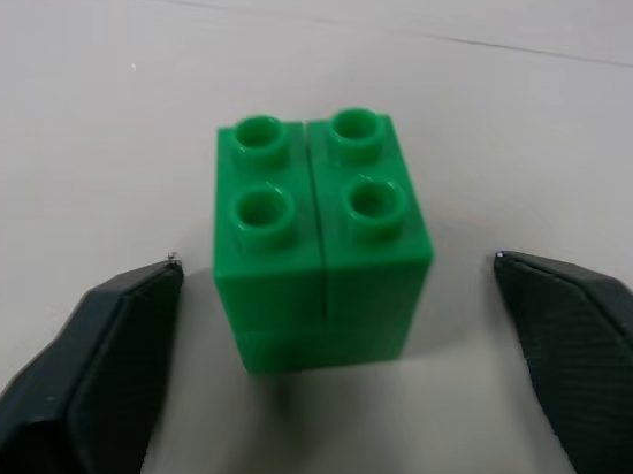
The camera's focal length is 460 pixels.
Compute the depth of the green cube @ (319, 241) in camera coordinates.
7 centimeters
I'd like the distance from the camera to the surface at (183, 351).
9 centimeters
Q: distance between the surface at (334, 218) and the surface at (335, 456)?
4 centimeters
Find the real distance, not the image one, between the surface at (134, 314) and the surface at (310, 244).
3 centimeters
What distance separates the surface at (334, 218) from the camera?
7 centimeters
